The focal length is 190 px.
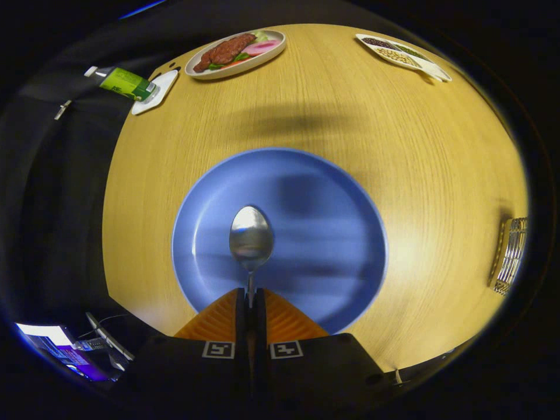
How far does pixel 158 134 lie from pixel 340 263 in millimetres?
355

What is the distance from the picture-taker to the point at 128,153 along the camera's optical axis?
0.292 metres

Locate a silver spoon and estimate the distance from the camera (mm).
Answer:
[251,237], 171 mm

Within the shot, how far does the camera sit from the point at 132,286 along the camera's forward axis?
0.830 feet

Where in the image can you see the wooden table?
[429,151]

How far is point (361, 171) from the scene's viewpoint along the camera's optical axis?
170 millimetres

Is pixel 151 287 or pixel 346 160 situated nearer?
pixel 346 160

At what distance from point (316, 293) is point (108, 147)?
3.047 feet

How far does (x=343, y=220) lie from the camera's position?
0.523ft

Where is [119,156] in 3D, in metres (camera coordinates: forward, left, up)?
(0.307, 0.361, 0.151)

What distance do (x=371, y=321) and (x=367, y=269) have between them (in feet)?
0.246

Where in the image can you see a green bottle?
(125, 83)

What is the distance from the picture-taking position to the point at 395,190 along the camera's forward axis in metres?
0.158

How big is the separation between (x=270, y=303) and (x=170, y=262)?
0.184 meters

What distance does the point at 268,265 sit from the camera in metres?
0.180

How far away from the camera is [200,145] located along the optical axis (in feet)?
0.751

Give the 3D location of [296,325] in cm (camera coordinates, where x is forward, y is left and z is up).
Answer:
(8.6, -1.1, -7.1)

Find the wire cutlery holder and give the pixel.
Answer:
(511, 255)

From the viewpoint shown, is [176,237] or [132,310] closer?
[176,237]

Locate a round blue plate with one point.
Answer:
(330, 233)

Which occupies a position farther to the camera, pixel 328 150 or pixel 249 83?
pixel 249 83

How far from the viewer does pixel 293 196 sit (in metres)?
0.176
